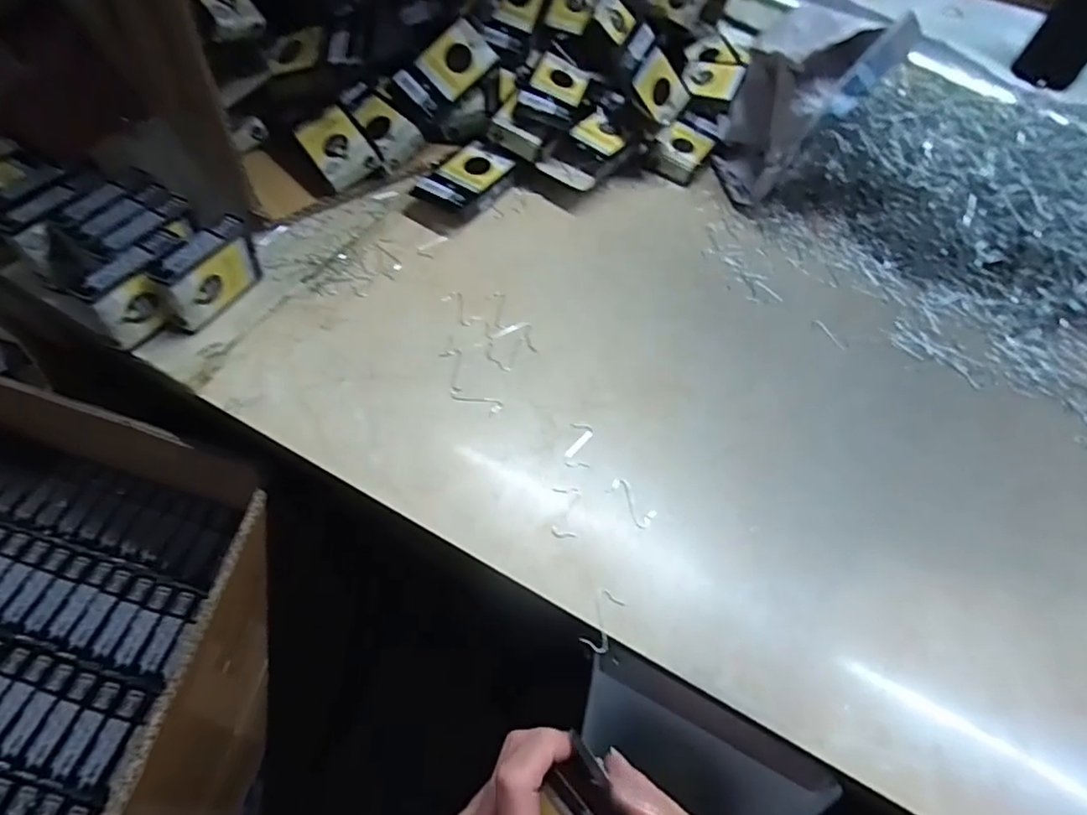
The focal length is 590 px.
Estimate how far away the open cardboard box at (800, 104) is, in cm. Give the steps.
Opposite edges: (914, 13), (730, 202)
Actual span ≈ 24.5 cm
Span in the image = sqrt((914 - 730)^2 + (202 - 13)^2) = 264 px
Depth = focal length * actual span / span in the image = 590 * 24.5 / 264 = 54.8 cm
